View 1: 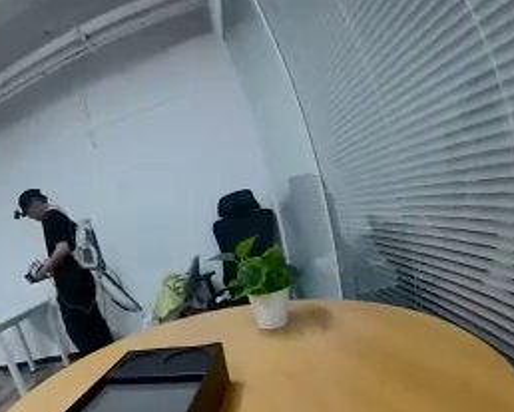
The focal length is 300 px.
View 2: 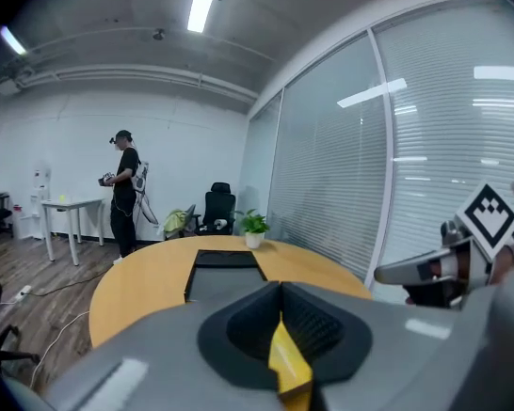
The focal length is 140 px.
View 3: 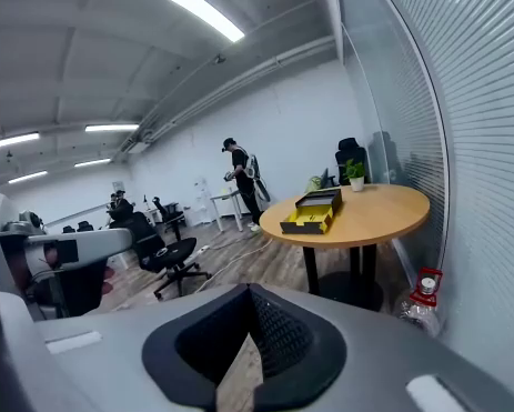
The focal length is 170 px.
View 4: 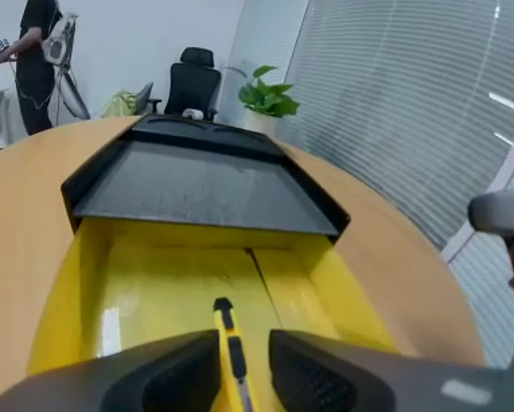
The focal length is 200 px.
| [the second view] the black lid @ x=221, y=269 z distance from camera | 0.41 m |
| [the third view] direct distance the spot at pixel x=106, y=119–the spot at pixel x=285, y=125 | 4.77 m |
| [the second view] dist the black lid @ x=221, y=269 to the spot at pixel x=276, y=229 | 0.94 m |
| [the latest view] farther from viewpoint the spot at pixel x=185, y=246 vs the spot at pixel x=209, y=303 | the spot at pixel x=185, y=246 |
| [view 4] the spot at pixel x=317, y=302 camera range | 0.16 m |
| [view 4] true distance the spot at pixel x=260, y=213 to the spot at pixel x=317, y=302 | 0.09 m |
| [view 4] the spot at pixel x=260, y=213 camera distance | 0.16 m |
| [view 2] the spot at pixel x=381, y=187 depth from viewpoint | 0.51 m |
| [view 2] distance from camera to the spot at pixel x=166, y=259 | 0.53 m |
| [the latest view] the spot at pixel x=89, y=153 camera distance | 0.29 m |
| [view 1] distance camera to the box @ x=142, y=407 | 0.34 m |
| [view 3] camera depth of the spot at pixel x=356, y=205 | 0.86 m |
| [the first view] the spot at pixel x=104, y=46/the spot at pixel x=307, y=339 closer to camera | the spot at pixel x=307, y=339 |
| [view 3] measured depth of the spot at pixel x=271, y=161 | 3.37 m |
